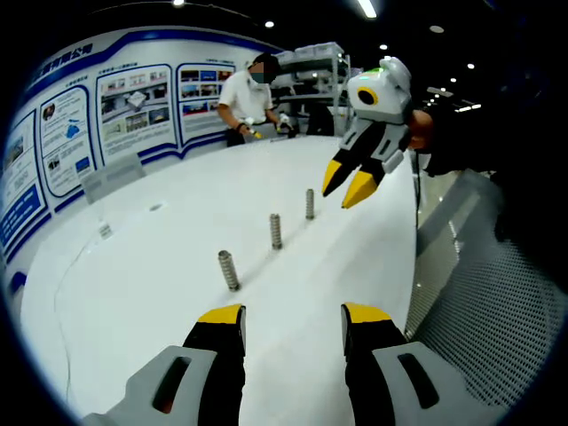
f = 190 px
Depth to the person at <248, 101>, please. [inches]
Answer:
approx. 50.6 in
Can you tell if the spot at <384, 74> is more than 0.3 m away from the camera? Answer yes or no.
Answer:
no
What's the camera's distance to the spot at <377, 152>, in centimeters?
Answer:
approx. 19.5 cm
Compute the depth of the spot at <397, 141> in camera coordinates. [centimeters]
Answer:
approx. 18.2 cm
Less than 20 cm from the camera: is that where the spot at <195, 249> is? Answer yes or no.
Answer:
no
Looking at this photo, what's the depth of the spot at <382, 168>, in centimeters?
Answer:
approx. 19.2 cm
